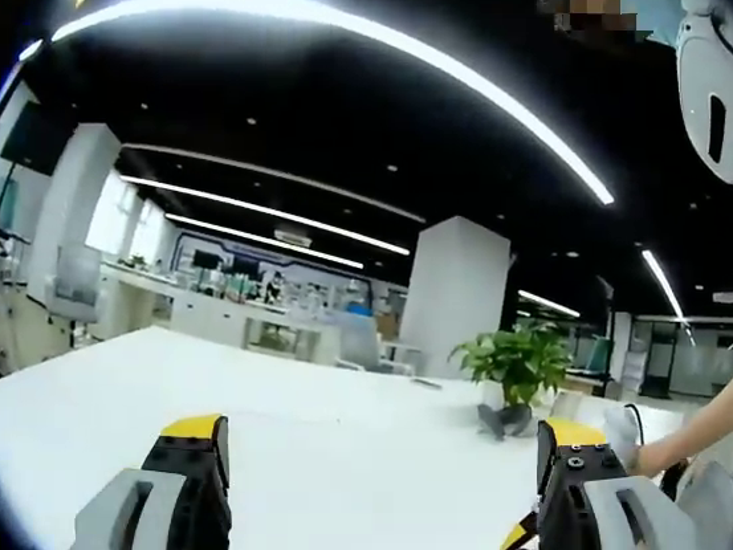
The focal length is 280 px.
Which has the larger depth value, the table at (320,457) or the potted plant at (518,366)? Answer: potted plant
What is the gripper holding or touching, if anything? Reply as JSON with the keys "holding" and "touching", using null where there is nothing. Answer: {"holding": null, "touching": null}
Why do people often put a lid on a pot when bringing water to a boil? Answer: A lid traps heat and steam, so the water boils faster.
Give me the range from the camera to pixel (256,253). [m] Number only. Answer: 4.37
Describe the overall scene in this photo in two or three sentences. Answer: The photo shows a bright, open office or lab space with a black ceiling, long strip lights and white square columns. A large white surface fills the foreground, with leafy greenery on it and part of a person's arm at the right edge. Desks, chairs and assorted equipment can be seen in the background.
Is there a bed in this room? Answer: No, there is no bed in view.
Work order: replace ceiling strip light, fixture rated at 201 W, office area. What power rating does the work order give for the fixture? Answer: The work order gives a rating of 201 W.
